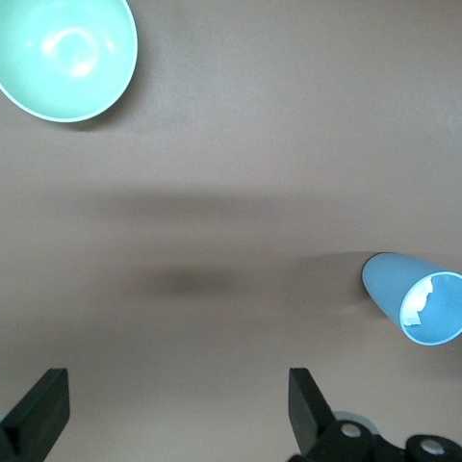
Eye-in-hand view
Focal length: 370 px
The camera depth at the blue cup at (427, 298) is 42.7 cm.
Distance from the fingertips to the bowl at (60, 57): 33.5 cm.
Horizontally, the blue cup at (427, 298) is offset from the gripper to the right.
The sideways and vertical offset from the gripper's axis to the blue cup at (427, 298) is 26.9 cm to the right and 3.4 cm down.
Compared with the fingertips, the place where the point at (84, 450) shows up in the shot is lower.
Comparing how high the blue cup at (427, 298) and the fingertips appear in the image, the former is higher.
